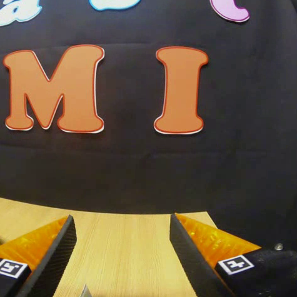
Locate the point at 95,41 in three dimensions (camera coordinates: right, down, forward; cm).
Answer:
(-15.6, -37.8, 52.5)

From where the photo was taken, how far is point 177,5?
49.2cm

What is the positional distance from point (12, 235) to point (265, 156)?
95.3 cm

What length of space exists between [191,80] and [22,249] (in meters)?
0.610

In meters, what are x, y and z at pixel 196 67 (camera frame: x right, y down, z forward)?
(0.155, -0.275, 0.560)

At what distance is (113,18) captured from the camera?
0.501 meters

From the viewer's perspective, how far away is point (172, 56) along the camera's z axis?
54.6 centimetres

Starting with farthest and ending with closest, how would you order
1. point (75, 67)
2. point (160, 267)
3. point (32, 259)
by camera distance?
1. point (75, 67)
2. point (160, 267)
3. point (32, 259)

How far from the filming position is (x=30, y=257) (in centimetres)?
8.2

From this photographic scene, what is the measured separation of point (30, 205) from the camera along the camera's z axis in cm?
72.7

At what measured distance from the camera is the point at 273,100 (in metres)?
0.597

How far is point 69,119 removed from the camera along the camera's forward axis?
1.984 feet

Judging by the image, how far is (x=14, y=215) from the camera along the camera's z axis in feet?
2.072

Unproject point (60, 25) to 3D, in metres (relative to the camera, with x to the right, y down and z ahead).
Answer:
(-0.279, -0.464, 0.497)

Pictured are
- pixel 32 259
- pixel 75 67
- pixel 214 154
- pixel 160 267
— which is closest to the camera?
pixel 32 259

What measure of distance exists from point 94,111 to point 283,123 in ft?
2.243

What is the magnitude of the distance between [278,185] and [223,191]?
253mm

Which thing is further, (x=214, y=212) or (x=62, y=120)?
(x=214, y=212)

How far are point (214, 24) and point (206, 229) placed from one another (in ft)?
2.201

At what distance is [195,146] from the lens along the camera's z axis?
648mm

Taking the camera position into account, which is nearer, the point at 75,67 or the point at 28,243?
the point at 28,243

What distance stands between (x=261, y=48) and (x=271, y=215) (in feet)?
2.474

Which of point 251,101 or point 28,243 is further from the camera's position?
point 251,101
